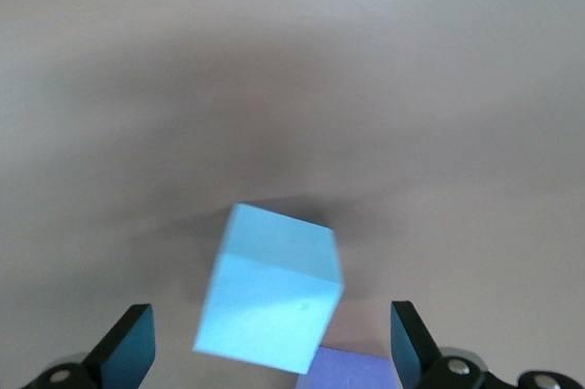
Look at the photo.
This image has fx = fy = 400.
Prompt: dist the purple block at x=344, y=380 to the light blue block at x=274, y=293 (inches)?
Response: Between the purple block at x=344, y=380 and the light blue block at x=274, y=293, the distance is 3.9 in.

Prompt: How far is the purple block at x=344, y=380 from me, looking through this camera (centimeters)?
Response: In this image, the depth of the purple block at x=344, y=380 is roughly 25.9 cm.

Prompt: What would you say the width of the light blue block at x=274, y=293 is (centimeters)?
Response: The physical width of the light blue block at x=274, y=293 comes out to 6.5 cm.

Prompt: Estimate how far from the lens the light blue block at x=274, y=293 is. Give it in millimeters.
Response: From the lens, the light blue block at x=274, y=293 is about 209 mm away.

